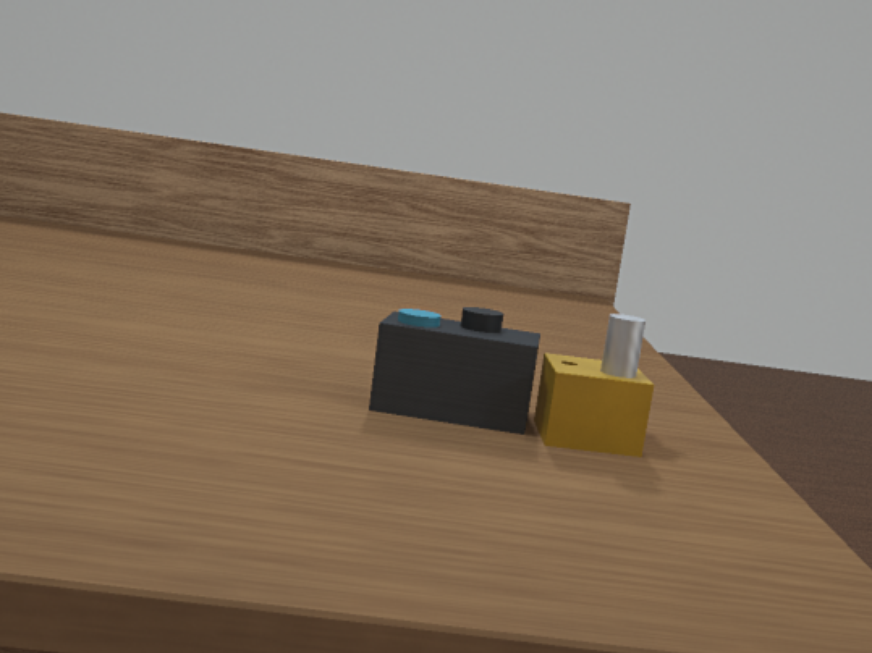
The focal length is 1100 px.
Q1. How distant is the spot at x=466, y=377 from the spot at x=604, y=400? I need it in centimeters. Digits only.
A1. 8.9

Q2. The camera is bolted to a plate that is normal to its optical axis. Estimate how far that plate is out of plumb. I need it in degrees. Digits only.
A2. 9

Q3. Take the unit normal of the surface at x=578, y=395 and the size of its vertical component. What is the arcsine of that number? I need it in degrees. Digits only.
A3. 0

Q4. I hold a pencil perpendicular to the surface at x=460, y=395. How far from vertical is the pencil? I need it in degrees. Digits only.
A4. 90

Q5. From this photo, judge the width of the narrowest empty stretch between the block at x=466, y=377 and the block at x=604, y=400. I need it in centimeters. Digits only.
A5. 0.4

